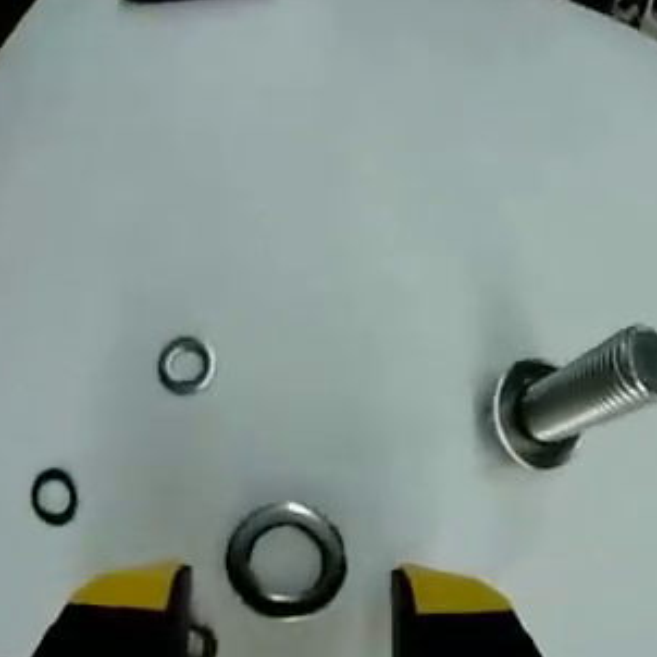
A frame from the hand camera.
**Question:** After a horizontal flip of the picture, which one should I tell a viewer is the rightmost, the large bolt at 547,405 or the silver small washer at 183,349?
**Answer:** the silver small washer

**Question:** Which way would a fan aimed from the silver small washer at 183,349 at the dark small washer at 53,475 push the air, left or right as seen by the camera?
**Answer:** left

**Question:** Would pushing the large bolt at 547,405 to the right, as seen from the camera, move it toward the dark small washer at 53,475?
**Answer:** no

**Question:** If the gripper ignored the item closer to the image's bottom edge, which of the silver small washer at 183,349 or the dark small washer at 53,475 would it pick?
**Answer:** the silver small washer

